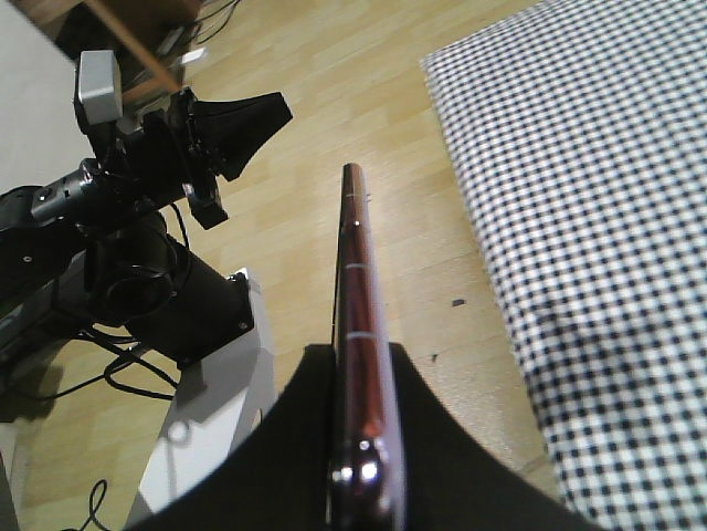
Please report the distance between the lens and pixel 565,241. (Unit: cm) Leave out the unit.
77.2
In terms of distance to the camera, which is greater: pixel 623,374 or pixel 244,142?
pixel 623,374
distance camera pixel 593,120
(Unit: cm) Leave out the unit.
86.8
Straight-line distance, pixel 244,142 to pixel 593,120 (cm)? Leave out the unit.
64.6
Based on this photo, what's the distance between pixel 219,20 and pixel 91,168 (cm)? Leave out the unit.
299.3
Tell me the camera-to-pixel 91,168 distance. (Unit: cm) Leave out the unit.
41.0
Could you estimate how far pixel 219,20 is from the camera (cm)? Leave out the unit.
308.4
